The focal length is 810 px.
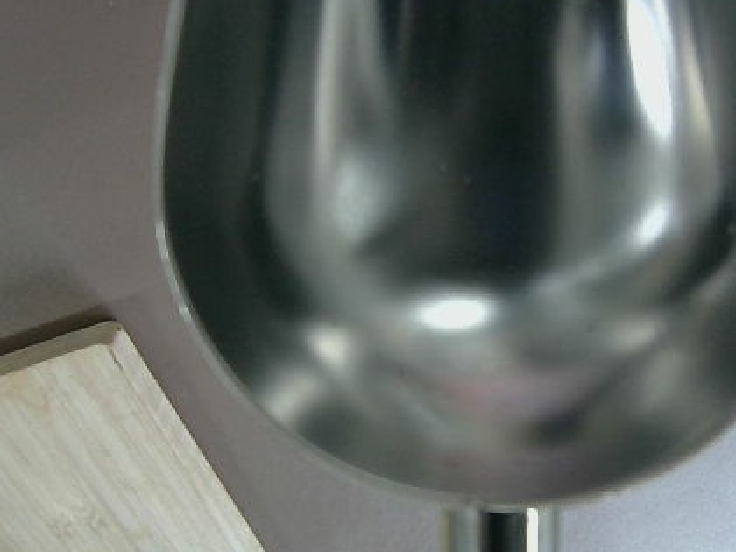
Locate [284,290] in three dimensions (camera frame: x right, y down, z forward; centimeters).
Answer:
(-1.3, 0.2, 12.6)

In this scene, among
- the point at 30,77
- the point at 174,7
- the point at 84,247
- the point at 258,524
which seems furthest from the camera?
the point at 258,524

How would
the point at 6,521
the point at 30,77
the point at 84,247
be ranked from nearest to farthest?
the point at 30,77 < the point at 84,247 < the point at 6,521

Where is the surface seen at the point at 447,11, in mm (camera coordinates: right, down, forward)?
(13, -43, 133)

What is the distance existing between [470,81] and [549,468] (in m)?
0.063

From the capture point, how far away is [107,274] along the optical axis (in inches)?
11.43

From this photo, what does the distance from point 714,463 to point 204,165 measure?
30.4 centimetres

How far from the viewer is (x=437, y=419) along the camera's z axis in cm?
12.4

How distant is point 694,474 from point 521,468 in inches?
10.58

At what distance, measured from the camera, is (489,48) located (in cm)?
13.3

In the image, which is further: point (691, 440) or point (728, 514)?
point (728, 514)

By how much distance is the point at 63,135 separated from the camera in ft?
0.874

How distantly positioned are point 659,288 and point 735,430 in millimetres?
246

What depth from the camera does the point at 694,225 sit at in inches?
5.07

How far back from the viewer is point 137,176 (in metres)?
0.274

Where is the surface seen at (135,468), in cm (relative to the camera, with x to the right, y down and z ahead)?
(-8.7, 7.3, 31.1)

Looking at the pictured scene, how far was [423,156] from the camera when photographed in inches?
5.20

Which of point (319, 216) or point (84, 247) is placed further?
point (84, 247)

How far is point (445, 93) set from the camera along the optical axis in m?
0.133

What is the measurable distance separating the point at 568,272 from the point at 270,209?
0.161 feet

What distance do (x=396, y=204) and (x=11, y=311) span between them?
21.1 centimetres

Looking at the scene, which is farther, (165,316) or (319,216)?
(165,316)

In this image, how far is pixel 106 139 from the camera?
0.268 metres
